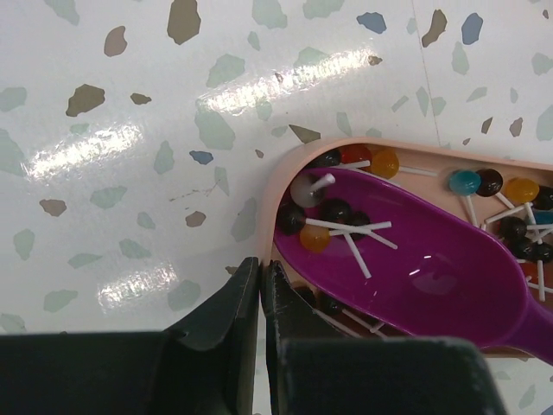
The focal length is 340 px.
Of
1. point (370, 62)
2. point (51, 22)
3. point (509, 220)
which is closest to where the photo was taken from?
point (51, 22)

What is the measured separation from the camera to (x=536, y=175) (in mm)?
195

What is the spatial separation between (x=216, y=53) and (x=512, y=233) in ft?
0.622

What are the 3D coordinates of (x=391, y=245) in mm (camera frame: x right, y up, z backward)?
(56, -18, -170)

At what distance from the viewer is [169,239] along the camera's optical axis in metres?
0.172

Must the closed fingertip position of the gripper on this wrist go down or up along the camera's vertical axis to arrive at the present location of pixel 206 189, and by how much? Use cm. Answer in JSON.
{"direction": "up", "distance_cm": 3.5}

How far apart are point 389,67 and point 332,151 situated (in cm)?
5.7

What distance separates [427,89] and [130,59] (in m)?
0.150

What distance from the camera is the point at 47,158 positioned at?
0.502 ft

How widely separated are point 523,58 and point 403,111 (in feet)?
0.254

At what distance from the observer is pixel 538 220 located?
0.196 meters

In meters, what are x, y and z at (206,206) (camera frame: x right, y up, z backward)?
(-0.039, 0.002, -0.172)

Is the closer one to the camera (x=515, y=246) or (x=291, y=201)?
(x=291, y=201)

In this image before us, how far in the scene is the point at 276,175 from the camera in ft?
0.540

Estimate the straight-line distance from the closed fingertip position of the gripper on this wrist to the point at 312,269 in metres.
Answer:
0.032

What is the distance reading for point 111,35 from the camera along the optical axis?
0.147 m

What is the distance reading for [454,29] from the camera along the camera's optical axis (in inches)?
6.94

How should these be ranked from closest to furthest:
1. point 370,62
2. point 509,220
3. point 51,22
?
point 51,22 → point 370,62 → point 509,220

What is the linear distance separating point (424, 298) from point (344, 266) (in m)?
0.043

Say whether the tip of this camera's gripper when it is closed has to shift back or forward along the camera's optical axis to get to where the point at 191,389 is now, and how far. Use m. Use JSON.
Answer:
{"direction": "back", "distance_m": 0.106}

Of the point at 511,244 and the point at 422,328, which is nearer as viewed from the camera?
the point at 422,328

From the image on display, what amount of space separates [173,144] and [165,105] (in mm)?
18

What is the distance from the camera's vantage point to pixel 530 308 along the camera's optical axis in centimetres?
14.5

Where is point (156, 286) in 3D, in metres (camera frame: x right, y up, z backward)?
(-0.066, -0.040, -0.176)

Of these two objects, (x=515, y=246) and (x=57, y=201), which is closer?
(x=57, y=201)

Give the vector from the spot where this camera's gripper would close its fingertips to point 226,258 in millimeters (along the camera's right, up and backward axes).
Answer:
(-21, -1, -31)

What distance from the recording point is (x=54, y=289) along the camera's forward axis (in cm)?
16.6
